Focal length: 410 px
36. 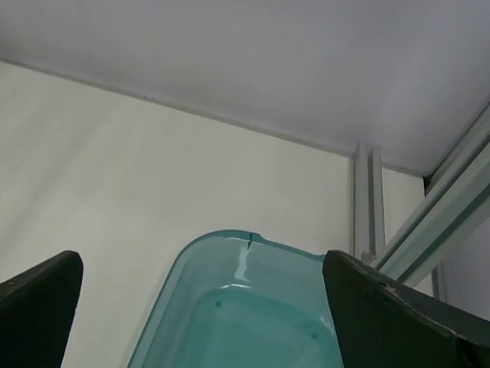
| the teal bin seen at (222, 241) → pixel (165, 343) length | 14 cm. |
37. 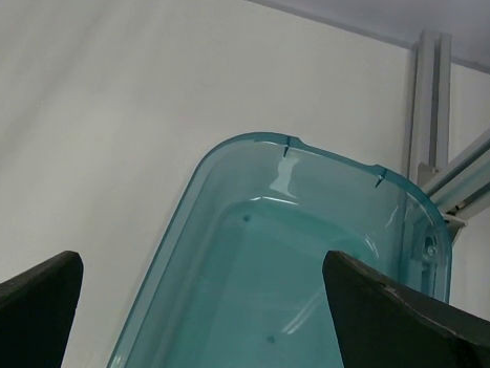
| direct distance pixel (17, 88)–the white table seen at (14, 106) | 3 cm. |
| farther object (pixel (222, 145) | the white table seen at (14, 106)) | The white table seen at (14, 106). |
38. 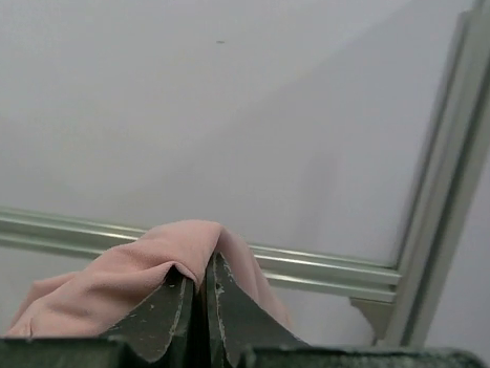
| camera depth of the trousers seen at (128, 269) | 13 cm. |
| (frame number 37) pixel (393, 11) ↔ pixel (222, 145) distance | 39 cm. |
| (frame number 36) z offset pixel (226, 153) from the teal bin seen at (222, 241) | 21 cm. |
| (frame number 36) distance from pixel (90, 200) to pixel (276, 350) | 34 cm. |
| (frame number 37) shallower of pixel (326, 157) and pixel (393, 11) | Pixel (326, 157). |
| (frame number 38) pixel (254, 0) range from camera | 40 cm. |
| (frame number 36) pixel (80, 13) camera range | 69 cm. |
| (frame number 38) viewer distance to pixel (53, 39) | 41 cm. |
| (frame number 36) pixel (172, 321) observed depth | 47 cm. |
